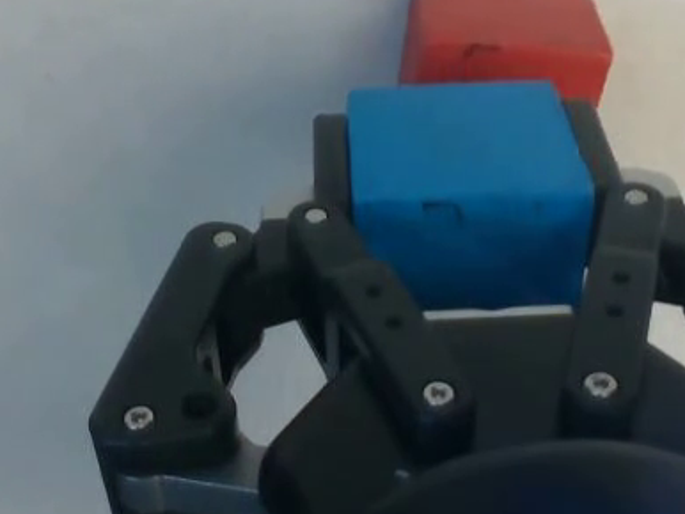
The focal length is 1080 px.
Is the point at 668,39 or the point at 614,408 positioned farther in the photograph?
the point at 668,39

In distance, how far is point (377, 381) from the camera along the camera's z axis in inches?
5.69

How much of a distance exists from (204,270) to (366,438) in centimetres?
5.3

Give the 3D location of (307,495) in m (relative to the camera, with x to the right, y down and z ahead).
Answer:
(-0.004, 0.029, 0.131)

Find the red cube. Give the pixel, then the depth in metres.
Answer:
(503,27), 0.294 metres

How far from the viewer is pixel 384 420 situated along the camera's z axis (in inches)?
5.55

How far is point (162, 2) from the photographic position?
0.33m

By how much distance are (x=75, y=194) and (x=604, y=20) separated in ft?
0.60

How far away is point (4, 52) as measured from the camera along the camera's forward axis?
34.2 cm

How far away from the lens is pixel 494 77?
0.29 m

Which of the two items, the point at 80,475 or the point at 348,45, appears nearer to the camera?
the point at 348,45

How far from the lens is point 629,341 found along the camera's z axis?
143 millimetres

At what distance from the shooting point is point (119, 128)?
1.171 ft

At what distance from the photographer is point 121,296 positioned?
396 millimetres

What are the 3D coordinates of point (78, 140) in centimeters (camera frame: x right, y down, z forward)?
(-8.7, -3.8, 36.0)

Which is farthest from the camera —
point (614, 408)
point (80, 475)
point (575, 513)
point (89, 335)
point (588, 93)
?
point (80, 475)

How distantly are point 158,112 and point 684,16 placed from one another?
0.543 ft

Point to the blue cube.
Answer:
(469, 192)

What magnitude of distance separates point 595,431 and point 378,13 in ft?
0.73
